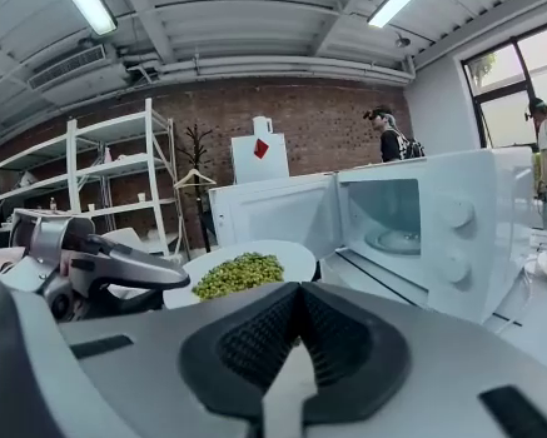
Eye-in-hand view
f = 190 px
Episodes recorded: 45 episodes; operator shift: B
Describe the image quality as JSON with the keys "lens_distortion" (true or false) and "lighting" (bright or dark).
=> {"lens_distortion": true, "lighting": "bright"}
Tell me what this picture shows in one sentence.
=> A wide-angle view from a gripper shows a white plate of green peas beside an open white microwave, with shelves, a brick wall and people in the background.
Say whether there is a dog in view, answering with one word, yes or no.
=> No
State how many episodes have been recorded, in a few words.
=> 45 episodes
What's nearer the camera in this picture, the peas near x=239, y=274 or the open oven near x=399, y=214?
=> peas
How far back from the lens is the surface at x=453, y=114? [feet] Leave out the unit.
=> 5.4
